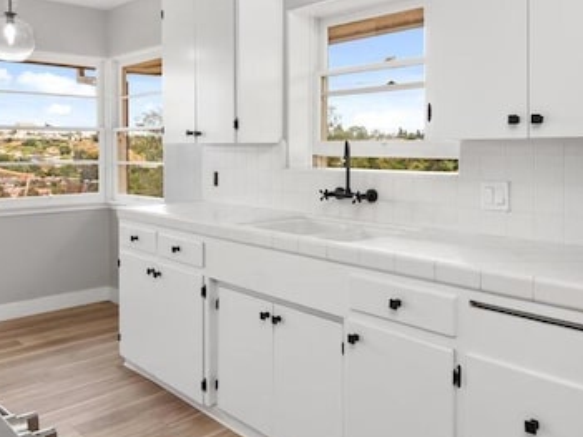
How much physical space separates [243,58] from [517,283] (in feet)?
6.72

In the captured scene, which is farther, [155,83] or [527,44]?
[155,83]

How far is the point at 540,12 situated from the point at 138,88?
12.4 ft

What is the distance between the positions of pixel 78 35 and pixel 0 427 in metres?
4.82

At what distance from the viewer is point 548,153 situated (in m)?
2.17

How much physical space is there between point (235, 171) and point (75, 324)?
73.7 inches

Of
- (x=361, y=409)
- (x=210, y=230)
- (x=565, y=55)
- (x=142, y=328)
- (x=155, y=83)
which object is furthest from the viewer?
(x=155, y=83)

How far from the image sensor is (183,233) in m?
3.03

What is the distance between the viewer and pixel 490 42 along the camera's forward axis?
78.4 inches

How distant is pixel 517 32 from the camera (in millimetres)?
1916

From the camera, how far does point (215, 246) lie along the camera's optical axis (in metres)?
2.80

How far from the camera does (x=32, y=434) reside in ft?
2.57

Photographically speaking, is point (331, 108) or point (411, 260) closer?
point (411, 260)

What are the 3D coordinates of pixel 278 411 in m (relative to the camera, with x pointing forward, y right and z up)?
(2.55, -0.05, -0.79)

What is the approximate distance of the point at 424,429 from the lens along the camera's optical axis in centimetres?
193

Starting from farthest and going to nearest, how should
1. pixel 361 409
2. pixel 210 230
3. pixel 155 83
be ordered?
1. pixel 155 83
2. pixel 210 230
3. pixel 361 409

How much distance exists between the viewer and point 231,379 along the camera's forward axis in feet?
9.18

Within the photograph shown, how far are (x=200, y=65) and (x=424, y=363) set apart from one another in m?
2.27

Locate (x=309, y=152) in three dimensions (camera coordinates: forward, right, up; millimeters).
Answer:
(3353, 107, 380)

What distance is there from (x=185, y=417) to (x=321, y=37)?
2.13 meters

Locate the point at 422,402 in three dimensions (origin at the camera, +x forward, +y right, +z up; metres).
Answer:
(1.93, 0.42, -0.58)

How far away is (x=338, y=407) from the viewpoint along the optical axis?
227cm
